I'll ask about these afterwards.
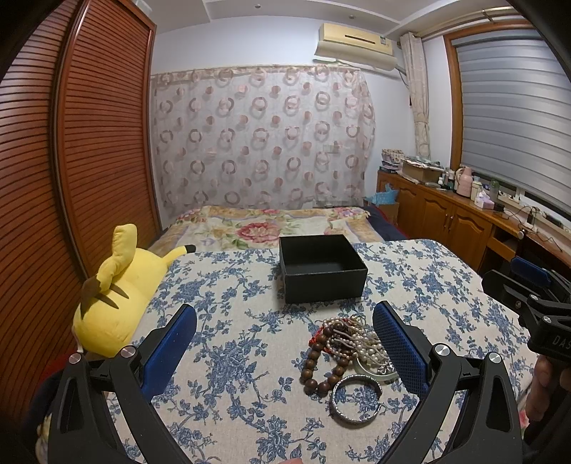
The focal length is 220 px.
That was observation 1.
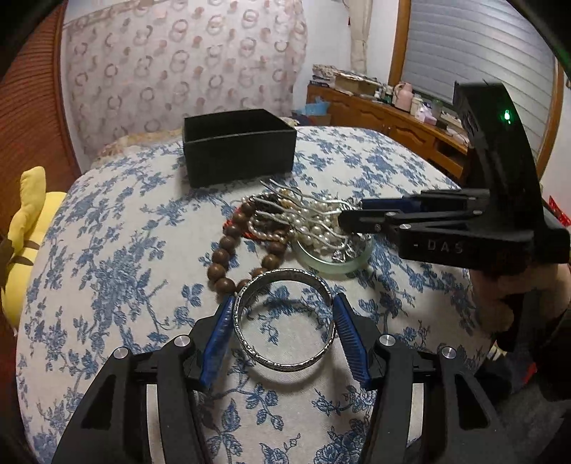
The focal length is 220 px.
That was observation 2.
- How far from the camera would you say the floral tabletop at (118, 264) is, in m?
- 0.15 m
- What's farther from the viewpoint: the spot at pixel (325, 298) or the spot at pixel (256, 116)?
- the spot at pixel (256, 116)
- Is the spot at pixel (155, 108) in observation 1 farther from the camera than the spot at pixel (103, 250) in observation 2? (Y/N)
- Y
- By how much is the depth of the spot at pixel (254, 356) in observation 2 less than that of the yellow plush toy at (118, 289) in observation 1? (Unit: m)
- 0.36 m
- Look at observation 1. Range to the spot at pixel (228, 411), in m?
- 0.18 m
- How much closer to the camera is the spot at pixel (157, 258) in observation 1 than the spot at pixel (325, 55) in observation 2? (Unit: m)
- 1.05 m
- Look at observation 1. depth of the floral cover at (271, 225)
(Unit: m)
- 1.35 m
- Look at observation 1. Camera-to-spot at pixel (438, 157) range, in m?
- 1.69 m
